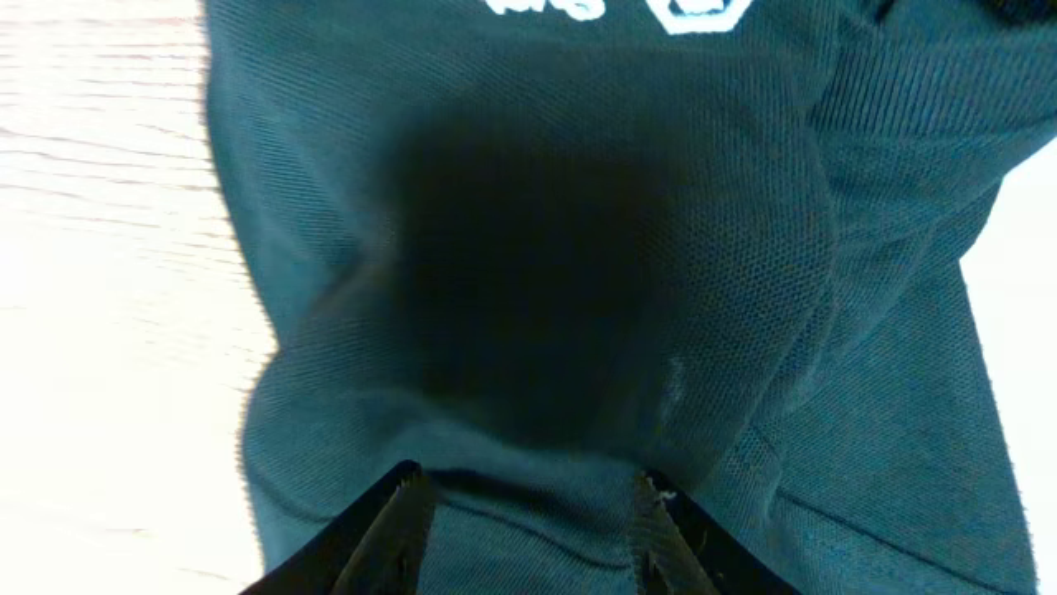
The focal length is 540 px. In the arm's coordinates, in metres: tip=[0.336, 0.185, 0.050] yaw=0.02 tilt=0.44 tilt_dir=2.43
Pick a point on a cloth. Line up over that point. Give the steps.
Cloth: pixel (798, 319)
Going straight down, the gripper lands at: (546, 460)
Error right in the picture ≈ 0.043 m
Error up in the picture ≈ 0.033 m
Picture right, in the arm's axes = (cos(yaw), sin(yaw)) = (cos(0.02), sin(0.02)) = (1.000, 0.020)
Picture up, in the arm's axes = (-sin(yaw), cos(yaw)) = (-0.020, 1.000)
Move = error right · picture right + error up · picture up = 0.043 · (1.000, 0.020) + 0.033 · (-0.020, 1.000) = (0.042, 0.034) m
Goal = tip + move = (0.336, 0.185) + (0.042, 0.034) = (0.378, 0.219) m
Distance to move = √(0.042² + 0.034²) = 0.054 m
Lined up already (within 0.02 m)? 0.054 ≥ 0.02, so no
